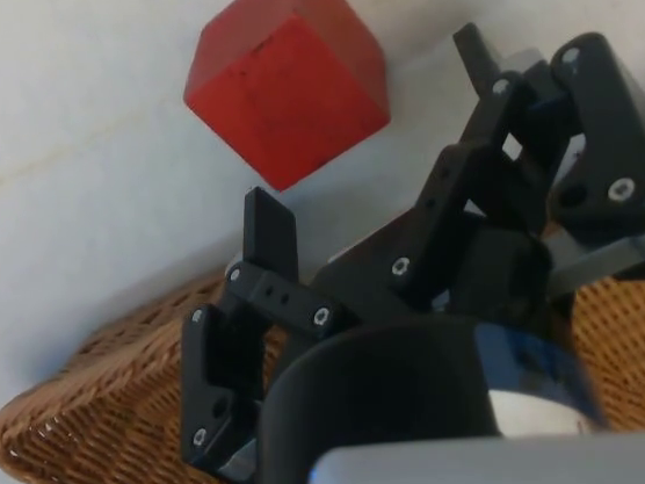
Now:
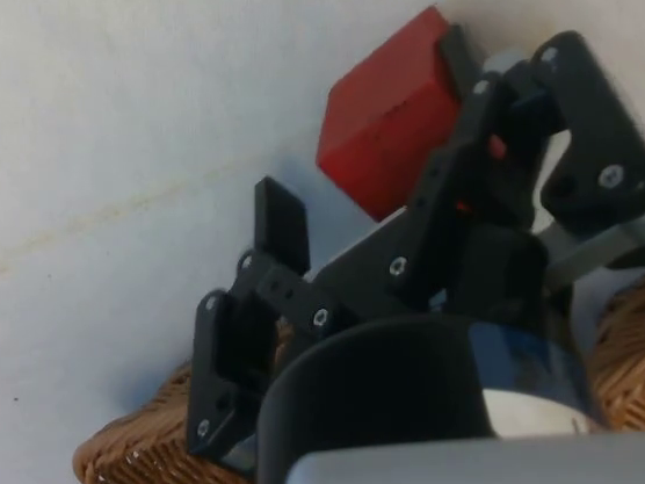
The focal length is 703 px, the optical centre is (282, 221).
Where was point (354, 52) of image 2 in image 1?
out of view
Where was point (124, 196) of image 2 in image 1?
[6, 163]
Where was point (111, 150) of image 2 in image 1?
out of view
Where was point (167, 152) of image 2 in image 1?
[44, 113]
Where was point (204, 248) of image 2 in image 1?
[97, 213]
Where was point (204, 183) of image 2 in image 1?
[87, 144]
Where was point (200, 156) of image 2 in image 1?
[78, 115]
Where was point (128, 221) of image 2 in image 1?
[13, 189]
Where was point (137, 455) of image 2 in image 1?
[50, 428]
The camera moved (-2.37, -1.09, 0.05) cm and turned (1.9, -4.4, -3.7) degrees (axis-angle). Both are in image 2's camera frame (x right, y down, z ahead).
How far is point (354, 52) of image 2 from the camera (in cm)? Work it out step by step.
Same point in image 1: out of view, so can't triangulate
Depth ~ 25.6 cm
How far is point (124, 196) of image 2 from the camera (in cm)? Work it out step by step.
Same point in image 1: (6, 163)
Lens distortion: small
Without the rotation = (6, 163) rotated by (-1.9, 4.4, 3.7) degrees = (71, 172)
Disparity in x = 71 - 124 = -53 px
Pixels from centre = 71 - 282 = -211 px
Depth = (focal length * move right - pixels from centre * move ahead) / disparity = (703 * (-2.37) - (-211) * 0.05) / (-53) = (-1666.11 - (-10.55)) / (-53) = -1655.56 / (-53) = 31.2 cm
